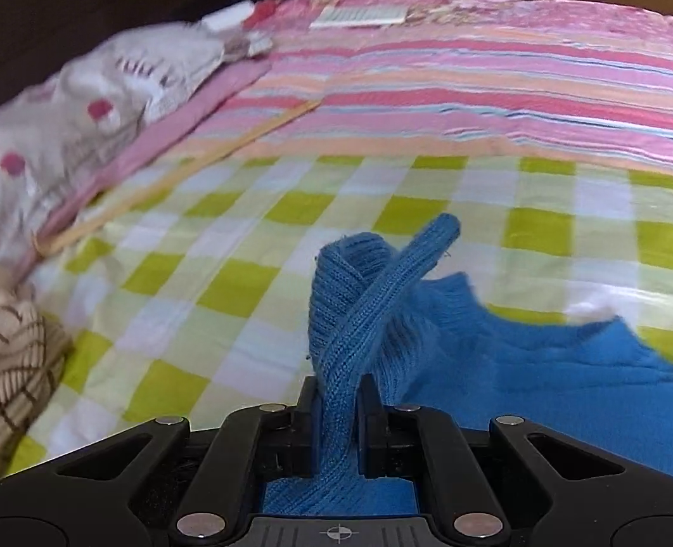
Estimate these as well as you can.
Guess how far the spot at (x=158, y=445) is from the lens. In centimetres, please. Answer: 7.7
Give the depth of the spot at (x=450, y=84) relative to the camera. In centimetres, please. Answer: 62.3
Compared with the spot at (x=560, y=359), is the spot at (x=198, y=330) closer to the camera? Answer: no
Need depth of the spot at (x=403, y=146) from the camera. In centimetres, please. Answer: 51.6
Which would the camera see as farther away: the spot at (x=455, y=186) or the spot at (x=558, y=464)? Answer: spot at (x=455, y=186)
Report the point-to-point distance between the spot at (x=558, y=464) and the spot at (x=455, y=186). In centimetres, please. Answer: 38.7
